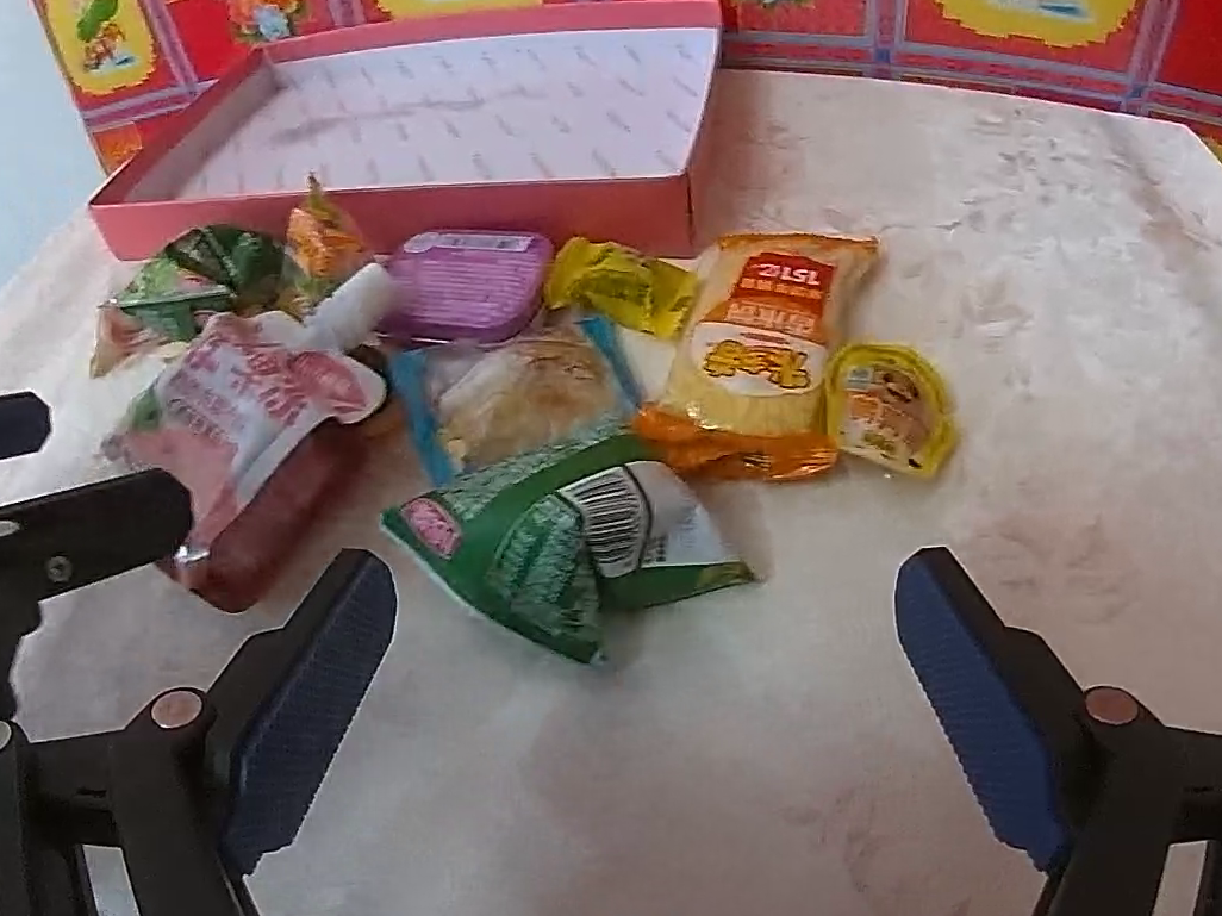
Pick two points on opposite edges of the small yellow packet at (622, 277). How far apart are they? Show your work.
Real size: about 2.1 cm
Edge pixels: (611, 319), (631, 249)
Apparent size = sqrt((631 - 611)^2 + (319 - 249)^2) = 73 px
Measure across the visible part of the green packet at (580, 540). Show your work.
Real size: about 5.1 cm
Edge pixels: (463, 600), (686, 486)
Apparent size = sqrt((686 - 463)^2 + (600 - 486)^2) = 250 px
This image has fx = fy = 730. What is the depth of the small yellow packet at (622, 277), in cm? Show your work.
Distance = focal length * real size / apparent size = 730 * 2.1 / 73 = 21.0 cm
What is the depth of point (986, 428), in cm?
18.1
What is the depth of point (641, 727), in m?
0.14
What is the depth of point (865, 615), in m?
0.15
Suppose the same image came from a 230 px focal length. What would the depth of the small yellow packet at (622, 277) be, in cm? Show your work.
Distance = focal length * real size / apparent size = 230 * 2.1 / 73 = 6.6 cm
